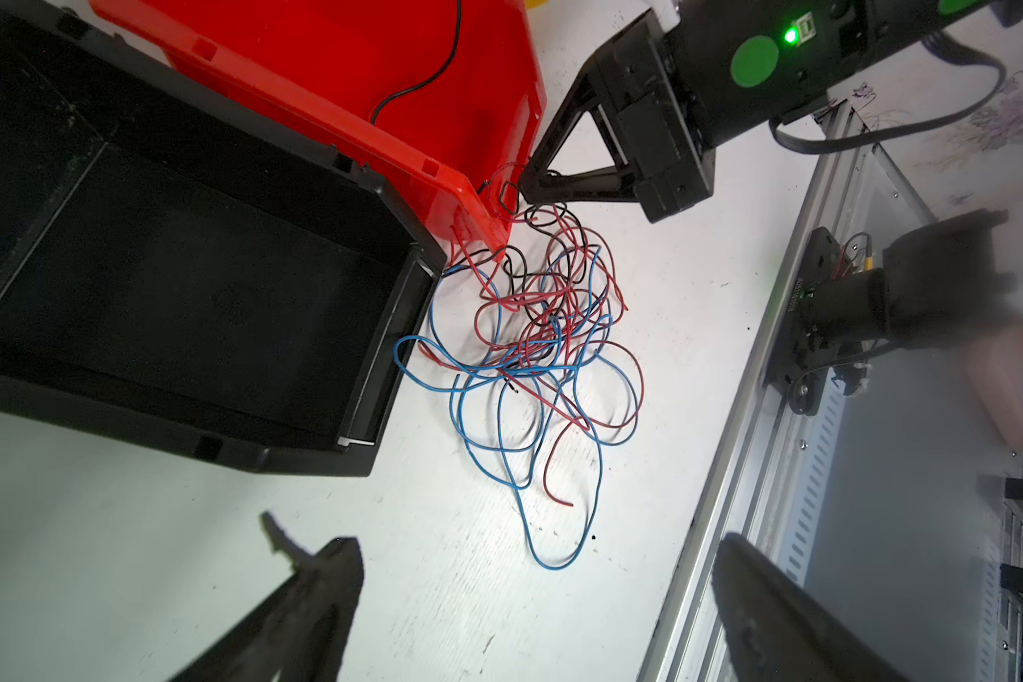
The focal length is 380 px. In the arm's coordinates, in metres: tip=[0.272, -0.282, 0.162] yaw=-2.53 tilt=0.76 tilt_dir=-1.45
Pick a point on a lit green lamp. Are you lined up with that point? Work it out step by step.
Lit green lamp: at (789, 37)
Spot straight below the gripper: (436, 471)
Offset right in the picture ≈ 0.093 m
Offset up in the picture ≈ 0.160 m
Picture right, in the arm's axes = (cos(yaw), sin(yaw)) = (cos(-2.53), sin(-2.53)) = (-0.819, -0.574)
Picture up, in the arm's axes = (-sin(yaw), cos(yaw)) = (0.574, -0.819)
Move = offset right × picture right + offset up × picture up = 0.093 × (-0.819, -0.574) + 0.160 × (0.574, -0.819) = (0.016, -0.184) m
Goal = tip + move = (0.272, -0.282) + (0.016, -0.184) = (0.288, -0.466) m
Length of the move = √(0.016² + (-0.184)²) = 0.185 m
Lined up (within 0.02 m)? 0.185 ≥ 0.02, so no
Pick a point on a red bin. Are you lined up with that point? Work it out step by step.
Red bin: at (354, 88)
Spot straight below the gripper: (436, 471)
Offset right in the picture ≈ -0.062 m
Offset up in the picture ≈ 0.222 m
Picture right, in the arm's axes = (cos(yaw), sin(yaw)) = (cos(-2.53), sin(-2.53)) = (-0.819, -0.574)
Picture up, in the arm's axes = (-sin(yaw), cos(yaw)) = (0.574, -0.819)
Move = offset right × picture right + offset up × picture up = -0.062 × (-0.819, -0.574) + 0.222 × (0.574, -0.819) = (0.178, -0.146) m
Goal = tip + move = (0.272, -0.282) + (0.178, -0.146) = (0.450, -0.428) m
Length of the move = √(0.178² + (-0.146)²) = 0.230 m
Lined up (within 0.02 m)? 0.230 ≥ 0.02, so no
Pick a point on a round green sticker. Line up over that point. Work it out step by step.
Round green sticker: at (755, 53)
Spot straight below the gripper: (436, 471)
Offset right in the picture ≈ 0.087 m
Offset up in the picture ≈ 0.160 m
Picture right, in the arm's axes = (cos(yaw), sin(yaw)) = (cos(-2.53), sin(-2.53)) = (-0.819, -0.574)
Picture up, in the arm's axes = (-sin(yaw), cos(yaw)) = (0.574, -0.819)
Move = offset right × picture right + offset up × picture up = 0.087 × (-0.819, -0.574) + 0.160 × (0.574, -0.819) = (0.021, -0.181) m
Goal = tip + move = (0.272, -0.282) + (0.021, -0.181) = (0.293, -0.463) m
Length of the move = √(0.021² + (-0.181)²) = 0.182 m
Lined up before the move (within 0.02 m)? 0.182 ≥ 0.02, so no
